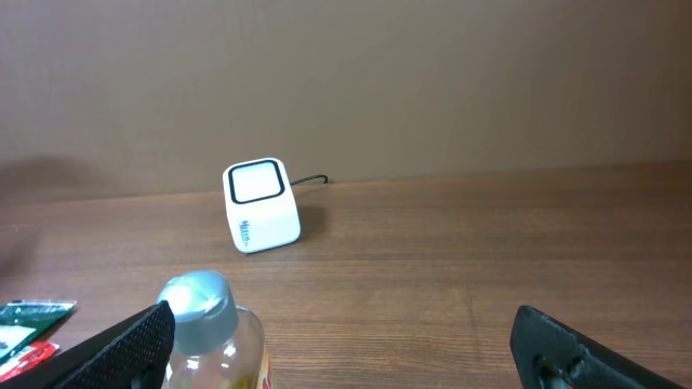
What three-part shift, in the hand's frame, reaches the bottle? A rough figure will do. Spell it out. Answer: Left by five centimetres; down by six centimetres; forward by four centimetres.
